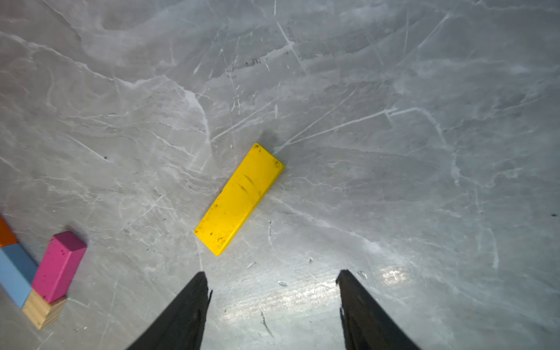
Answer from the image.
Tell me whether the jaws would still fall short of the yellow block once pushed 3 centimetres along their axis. yes
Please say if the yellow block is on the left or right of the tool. left
